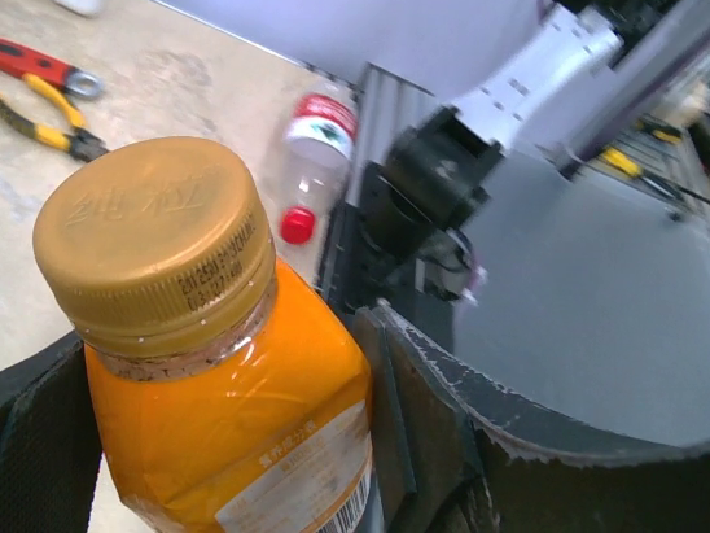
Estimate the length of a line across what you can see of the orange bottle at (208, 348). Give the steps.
Actual size ≈ 5.1 cm
Edges: (93, 389), (326, 308)
Size in the image = √((326 − 93)² + (389 − 308)²) = 247 px
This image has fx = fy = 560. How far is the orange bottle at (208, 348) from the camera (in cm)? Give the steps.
Distance from the camera = focal length × actual size ÷ size in the image = 560 × 5.1 ÷ 247 = 11.6 cm
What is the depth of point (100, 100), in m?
0.543
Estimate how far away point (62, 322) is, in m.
0.397
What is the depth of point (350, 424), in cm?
12.0
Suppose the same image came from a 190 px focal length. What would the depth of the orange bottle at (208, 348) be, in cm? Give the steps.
Distance from the camera = focal length × actual size ÷ size in the image = 190 × 5.1 ÷ 247 = 3.9 cm
